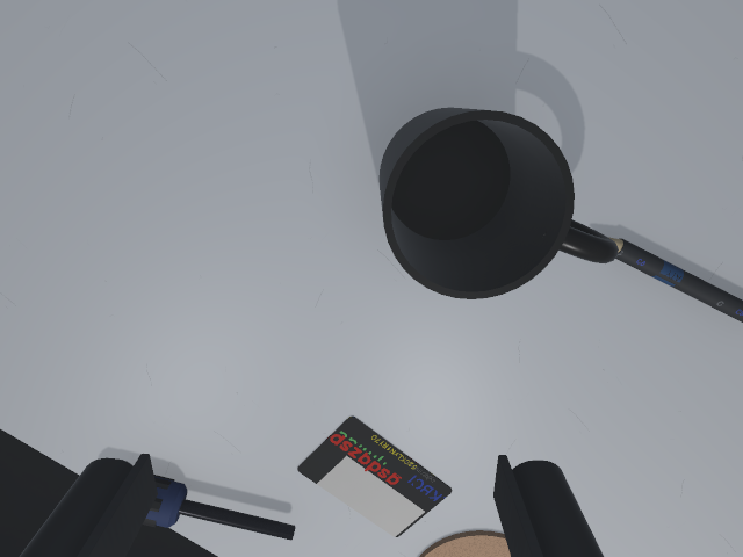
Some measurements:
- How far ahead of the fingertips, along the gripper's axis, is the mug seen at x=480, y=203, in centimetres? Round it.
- Approximately 16 cm.
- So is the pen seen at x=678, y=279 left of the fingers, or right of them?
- Right.
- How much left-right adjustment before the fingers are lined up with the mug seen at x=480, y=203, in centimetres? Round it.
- Right: 6 cm.
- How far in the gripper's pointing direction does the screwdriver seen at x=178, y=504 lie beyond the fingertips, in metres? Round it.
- Approximately 0.13 m.
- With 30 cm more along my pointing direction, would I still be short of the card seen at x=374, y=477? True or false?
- False.
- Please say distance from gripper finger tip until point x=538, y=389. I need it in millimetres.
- Approximately 209 mm.
